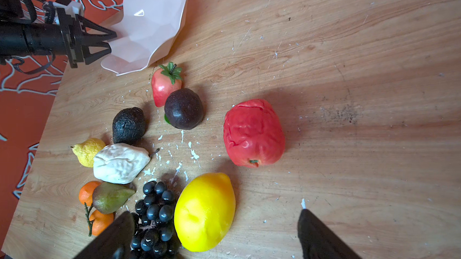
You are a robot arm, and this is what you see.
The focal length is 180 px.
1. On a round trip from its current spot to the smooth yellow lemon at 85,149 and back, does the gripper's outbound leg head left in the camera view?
yes
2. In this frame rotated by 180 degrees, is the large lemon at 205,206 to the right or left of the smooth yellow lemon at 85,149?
left
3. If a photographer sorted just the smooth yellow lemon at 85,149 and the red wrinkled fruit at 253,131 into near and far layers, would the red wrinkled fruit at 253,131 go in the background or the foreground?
the foreground
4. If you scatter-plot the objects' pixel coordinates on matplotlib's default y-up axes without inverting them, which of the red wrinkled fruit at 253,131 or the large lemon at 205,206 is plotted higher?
the large lemon
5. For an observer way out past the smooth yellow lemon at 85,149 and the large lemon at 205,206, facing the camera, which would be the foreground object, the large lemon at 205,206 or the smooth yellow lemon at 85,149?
the smooth yellow lemon
